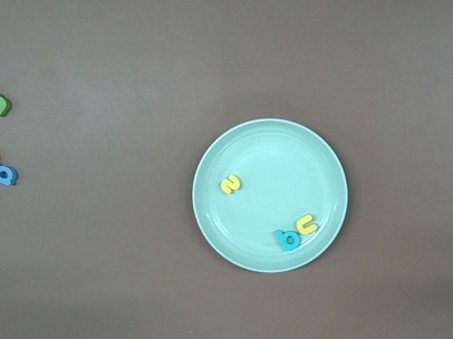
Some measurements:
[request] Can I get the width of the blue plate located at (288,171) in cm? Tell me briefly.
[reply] 19.9 centimeters, roughly.
